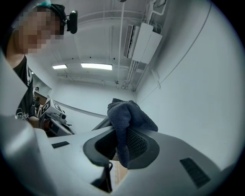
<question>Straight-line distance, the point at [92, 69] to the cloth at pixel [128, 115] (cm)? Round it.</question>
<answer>~310 centimetres.</answer>
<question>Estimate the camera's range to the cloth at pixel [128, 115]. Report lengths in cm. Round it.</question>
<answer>~10 centimetres.</answer>
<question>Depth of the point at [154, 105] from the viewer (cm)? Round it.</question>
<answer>~127 centimetres.</answer>
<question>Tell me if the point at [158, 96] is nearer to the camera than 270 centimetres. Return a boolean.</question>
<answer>True</answer>
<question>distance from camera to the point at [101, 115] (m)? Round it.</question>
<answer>~2.54 metres.</answer>
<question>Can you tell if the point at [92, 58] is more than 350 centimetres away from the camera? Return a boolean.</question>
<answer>False</answer>
